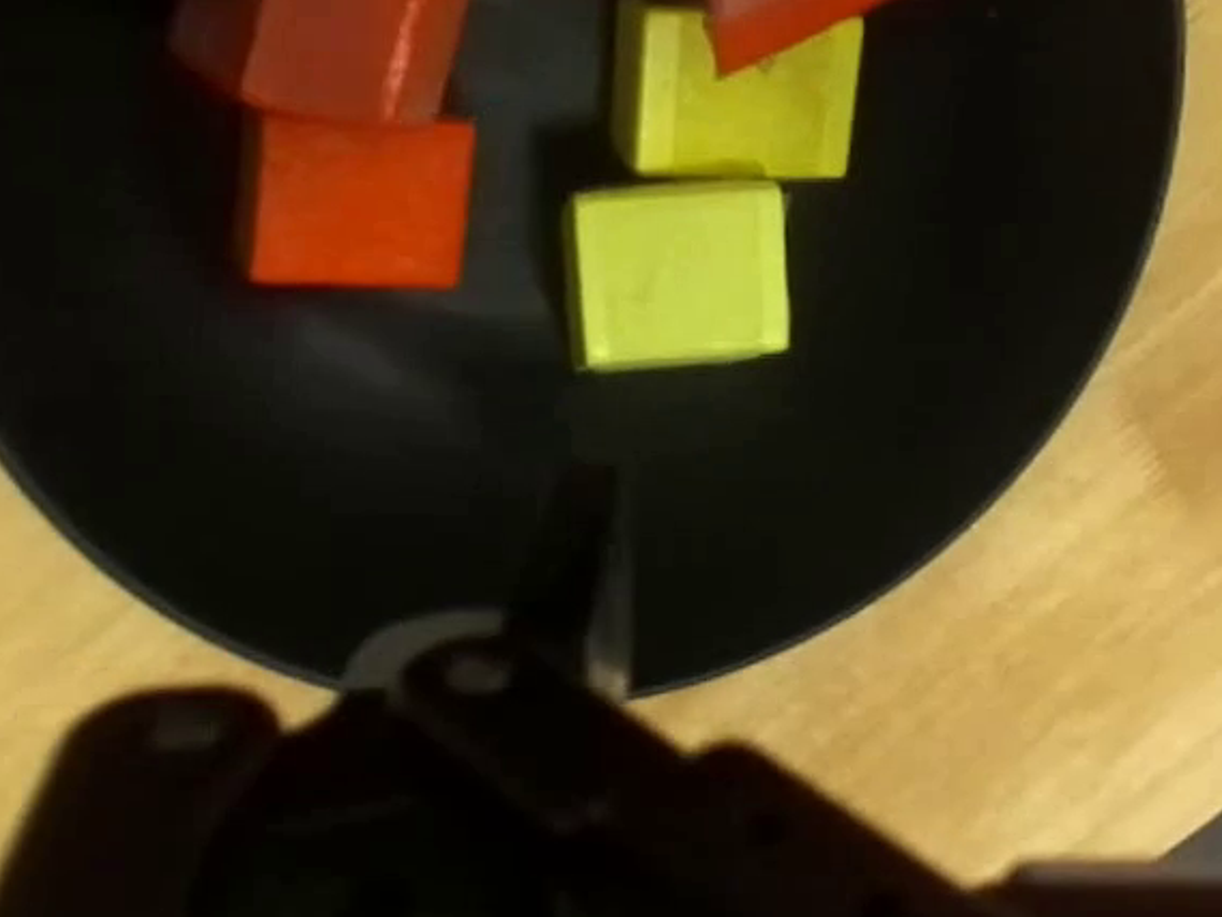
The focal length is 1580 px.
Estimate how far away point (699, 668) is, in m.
0.242
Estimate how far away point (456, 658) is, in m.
0.115
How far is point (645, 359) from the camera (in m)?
0.255
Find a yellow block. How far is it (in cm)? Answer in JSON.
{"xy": [752, 123], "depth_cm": 25.3}
